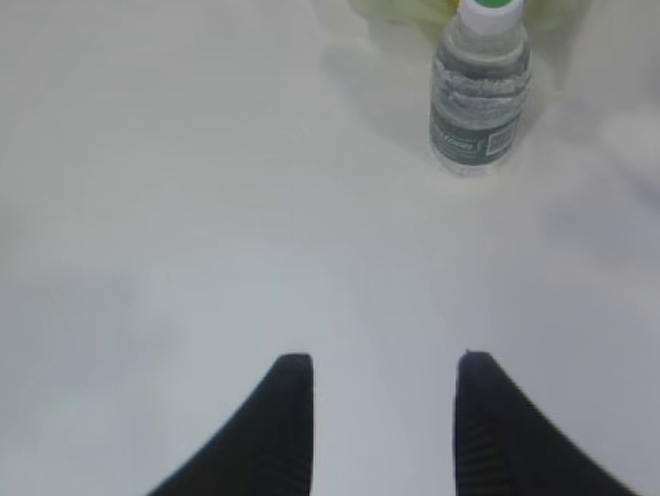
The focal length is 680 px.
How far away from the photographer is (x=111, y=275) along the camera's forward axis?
1.641ft

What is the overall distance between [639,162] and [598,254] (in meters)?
0.08

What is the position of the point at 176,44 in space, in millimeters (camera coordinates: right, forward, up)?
(-124, 553, 164)

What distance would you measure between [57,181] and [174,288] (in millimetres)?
131

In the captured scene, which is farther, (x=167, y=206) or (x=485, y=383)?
(x=167, y=206)

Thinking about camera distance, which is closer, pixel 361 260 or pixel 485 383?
pixel 485 383

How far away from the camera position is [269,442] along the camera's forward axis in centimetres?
8.8

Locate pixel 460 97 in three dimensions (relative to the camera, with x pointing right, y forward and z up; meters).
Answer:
(0.075, 0.385, 0.087)

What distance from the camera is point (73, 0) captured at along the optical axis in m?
0.58

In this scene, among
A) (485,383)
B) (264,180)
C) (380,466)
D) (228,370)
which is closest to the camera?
(485,383)

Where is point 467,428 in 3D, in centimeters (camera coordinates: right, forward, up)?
(2.1, 10.6, -2.8)

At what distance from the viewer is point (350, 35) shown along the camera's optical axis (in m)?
0.53

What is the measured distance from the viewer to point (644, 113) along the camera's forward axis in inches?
18.86

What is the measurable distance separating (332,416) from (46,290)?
22.6cm

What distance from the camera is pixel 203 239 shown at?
0.50 metres

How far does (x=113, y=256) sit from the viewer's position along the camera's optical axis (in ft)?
1.65

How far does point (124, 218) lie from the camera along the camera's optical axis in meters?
0.51

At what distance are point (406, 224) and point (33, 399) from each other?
28.1 centimetres

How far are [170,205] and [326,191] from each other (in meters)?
0.12

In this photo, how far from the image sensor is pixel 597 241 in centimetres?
45.6

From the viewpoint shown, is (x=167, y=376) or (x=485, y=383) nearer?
(x=485, y=383)

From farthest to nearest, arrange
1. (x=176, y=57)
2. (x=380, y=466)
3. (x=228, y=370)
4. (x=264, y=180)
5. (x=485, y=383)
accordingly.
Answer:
(x=176, y=57) > (x=264, y=180) > (x=228, y=370) > (x=380, y=466) > (x=485, y=383)

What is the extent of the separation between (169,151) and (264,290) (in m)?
0.14
